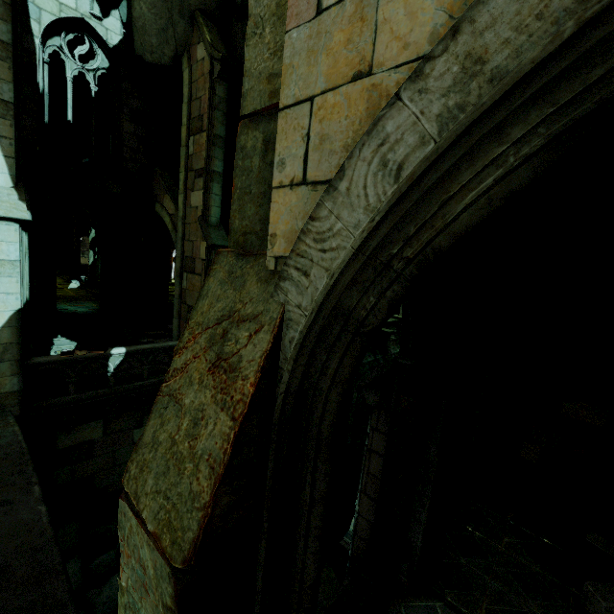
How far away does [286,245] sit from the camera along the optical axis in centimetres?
164

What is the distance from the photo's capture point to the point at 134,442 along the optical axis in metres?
10.8

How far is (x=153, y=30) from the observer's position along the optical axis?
1201cm

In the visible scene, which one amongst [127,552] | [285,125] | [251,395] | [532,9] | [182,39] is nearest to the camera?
[532,9]

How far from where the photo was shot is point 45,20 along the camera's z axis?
11266 mm

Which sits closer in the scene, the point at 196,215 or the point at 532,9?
the point at 532,9

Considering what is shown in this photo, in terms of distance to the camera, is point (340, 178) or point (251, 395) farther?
point (251, 395)

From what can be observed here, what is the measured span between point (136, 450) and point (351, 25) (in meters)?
2.53

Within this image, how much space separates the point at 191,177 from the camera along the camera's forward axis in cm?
1223

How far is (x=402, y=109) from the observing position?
3.71 ft

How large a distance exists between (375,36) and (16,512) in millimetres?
6917

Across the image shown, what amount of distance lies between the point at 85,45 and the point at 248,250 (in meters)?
17.1

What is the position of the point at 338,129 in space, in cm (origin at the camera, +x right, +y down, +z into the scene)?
(14, -81, 140)

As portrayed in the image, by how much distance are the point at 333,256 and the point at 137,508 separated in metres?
1.77

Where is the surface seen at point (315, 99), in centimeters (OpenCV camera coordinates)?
(4, -100, 148)

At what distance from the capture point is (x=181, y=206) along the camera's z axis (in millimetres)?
12672

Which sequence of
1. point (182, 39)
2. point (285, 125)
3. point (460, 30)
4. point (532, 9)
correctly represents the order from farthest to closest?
point (182, 39)
point (285, 125)
point (460, 30)
point (532, 9)

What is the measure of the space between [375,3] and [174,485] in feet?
7.93

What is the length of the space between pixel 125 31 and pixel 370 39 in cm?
1769

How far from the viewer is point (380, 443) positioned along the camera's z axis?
4664 millimetres

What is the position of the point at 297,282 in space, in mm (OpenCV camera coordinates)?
(-45, -120, 1507)

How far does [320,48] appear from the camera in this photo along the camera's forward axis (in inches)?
56.9

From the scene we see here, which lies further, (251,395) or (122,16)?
(122,16)
